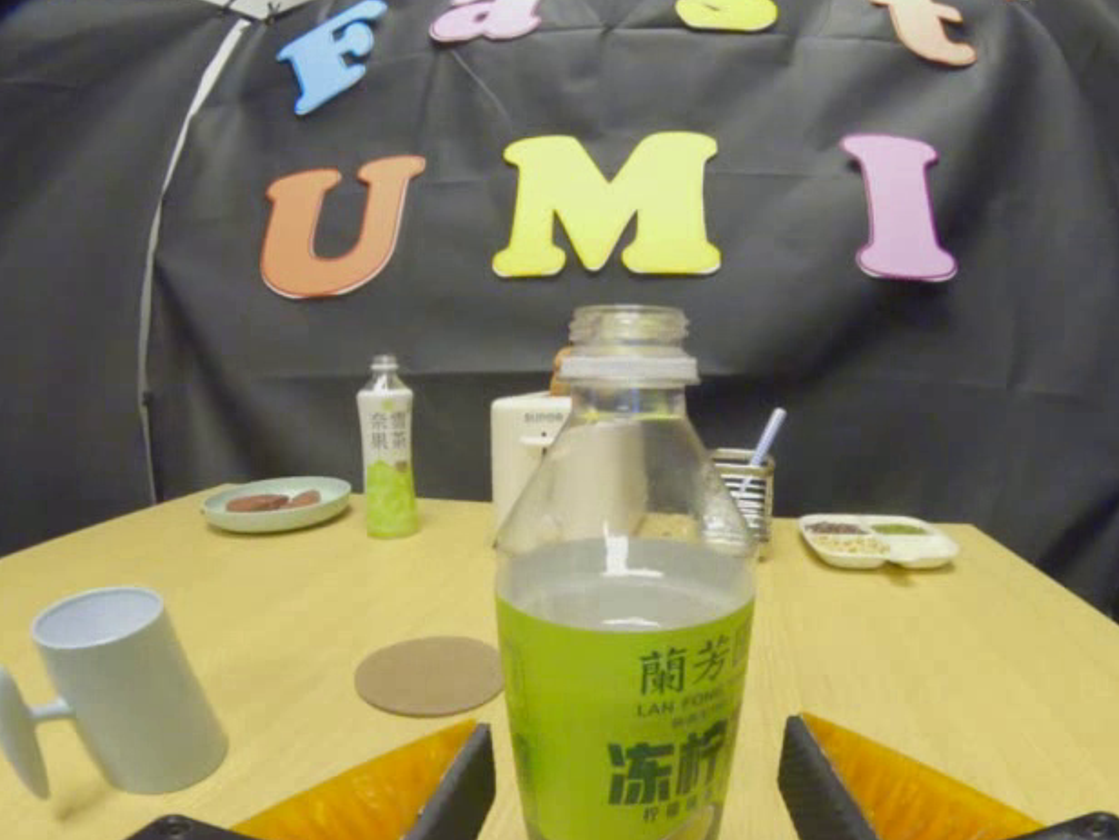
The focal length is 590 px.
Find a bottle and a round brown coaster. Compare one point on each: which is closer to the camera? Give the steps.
Bottle: at (623, 546), depth: about 11.3 cm
Round brown coaster: at (422, 679), depth: about 30.6 cm
Depths: 11.3 < 30.6
Answer: bottle
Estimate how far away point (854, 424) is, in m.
0.762
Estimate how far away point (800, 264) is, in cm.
73.2
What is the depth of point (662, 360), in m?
0.124
